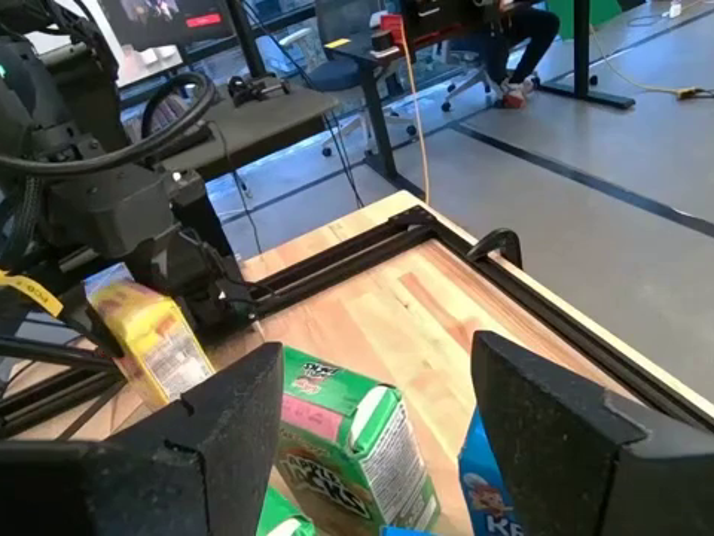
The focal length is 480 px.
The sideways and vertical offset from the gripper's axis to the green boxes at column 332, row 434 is 1 cm to the left and 8 cm down.
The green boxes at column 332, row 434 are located 11 cm from the end effector's fingertips.
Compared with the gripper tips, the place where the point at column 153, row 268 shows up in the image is higher.
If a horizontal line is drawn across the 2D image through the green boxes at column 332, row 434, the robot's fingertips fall above it.
